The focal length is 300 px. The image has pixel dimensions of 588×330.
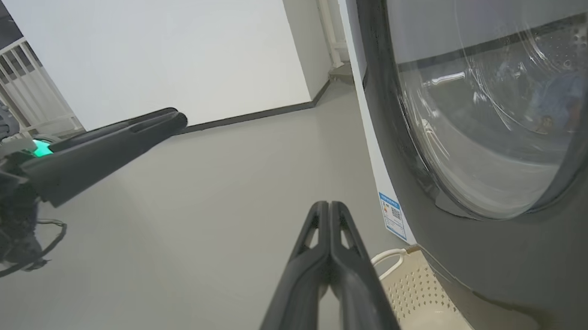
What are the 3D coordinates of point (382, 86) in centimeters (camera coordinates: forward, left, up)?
(40.4, -12.5, 11.1)

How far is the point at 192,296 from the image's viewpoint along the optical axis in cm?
65.5

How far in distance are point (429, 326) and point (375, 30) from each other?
458 millimetres

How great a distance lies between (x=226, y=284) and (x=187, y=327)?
0.11 meters

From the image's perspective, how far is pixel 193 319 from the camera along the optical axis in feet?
1.96

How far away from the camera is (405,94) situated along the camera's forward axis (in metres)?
0.38

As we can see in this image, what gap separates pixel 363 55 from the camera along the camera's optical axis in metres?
0.40

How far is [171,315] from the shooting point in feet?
2.05

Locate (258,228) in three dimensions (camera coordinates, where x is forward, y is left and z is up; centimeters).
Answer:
(78.9, 9.1, -16.8)

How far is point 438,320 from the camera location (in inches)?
17.71

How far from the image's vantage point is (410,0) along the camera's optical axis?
1.108ft

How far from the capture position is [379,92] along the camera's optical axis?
1.344 feet

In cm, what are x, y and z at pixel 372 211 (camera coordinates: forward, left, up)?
(71.4, -19.4, -11.5)

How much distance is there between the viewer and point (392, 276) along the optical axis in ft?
1.46
